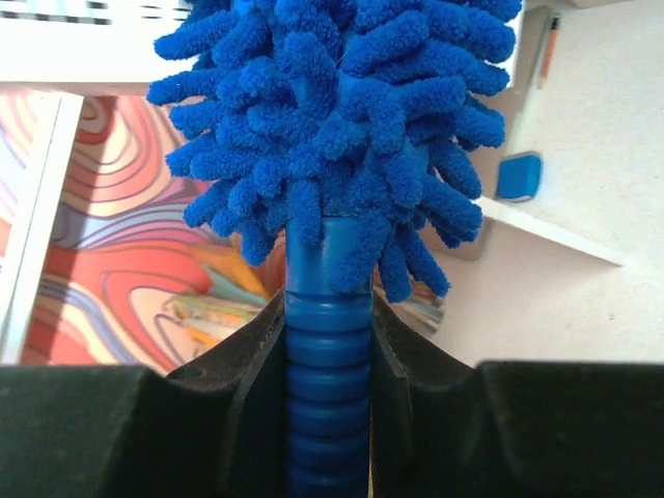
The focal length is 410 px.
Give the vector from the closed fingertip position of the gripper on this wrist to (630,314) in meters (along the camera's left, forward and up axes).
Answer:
(-0.254, 0.192, -0.038)

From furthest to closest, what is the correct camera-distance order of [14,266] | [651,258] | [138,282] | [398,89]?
[138,282] > [14,266] > [651,258] > [398,89]

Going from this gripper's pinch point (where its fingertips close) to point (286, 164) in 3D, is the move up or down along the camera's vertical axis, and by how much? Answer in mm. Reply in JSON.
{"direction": "up", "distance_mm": 37}

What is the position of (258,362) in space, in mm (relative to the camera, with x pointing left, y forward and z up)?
(15, 81, -23)

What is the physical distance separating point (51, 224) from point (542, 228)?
45.7 centimetres

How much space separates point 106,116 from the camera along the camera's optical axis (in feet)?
1.558

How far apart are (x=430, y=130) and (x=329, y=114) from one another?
0.024m

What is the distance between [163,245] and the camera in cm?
51.6

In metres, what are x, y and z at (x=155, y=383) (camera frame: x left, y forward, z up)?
(0.016, 0.036, -0.012)

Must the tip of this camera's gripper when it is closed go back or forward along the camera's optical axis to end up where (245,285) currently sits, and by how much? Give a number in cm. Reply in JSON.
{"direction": "forward", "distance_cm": 20.5}

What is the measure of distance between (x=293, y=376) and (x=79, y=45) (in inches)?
4.27

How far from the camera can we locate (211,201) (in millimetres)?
109

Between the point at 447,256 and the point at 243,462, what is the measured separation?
0.488 metres

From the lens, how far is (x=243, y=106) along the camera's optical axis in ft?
0.310

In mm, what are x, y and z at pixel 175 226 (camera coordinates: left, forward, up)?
(201, 522, 28)

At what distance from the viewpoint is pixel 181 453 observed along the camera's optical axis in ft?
0.140

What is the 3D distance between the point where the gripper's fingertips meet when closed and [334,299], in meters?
0.048

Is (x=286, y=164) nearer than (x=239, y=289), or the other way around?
(x=286, y=164)

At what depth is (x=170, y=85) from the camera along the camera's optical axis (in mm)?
101

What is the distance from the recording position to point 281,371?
9.9cm

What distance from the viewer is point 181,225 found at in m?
0.525

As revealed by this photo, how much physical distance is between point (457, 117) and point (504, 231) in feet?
1.311

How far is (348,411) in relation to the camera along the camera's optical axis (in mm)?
102

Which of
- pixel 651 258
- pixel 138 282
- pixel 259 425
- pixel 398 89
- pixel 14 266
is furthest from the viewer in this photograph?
pixel 138 282

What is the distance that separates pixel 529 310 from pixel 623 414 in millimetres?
428

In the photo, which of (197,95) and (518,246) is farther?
(518,246)

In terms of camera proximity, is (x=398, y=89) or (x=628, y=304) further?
(x=628, y=304)
